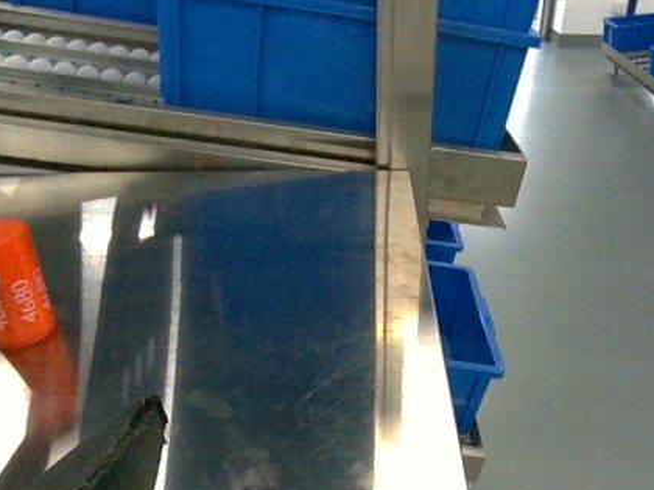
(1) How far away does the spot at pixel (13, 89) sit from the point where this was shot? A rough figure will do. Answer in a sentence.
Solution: From where the picture was taken, the spot at pixel (13, 89) is about 32 inches away.
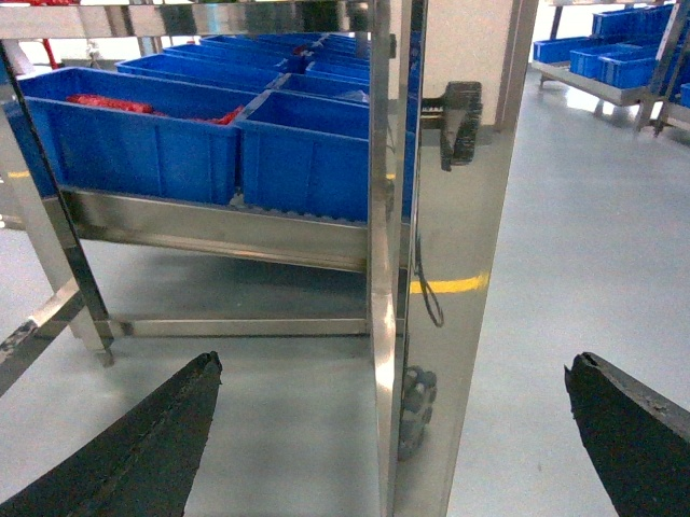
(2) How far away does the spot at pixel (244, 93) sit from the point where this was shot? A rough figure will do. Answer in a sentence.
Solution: From where the picture was taken, the spot at pixel (244, 93) is about 42 inches away.
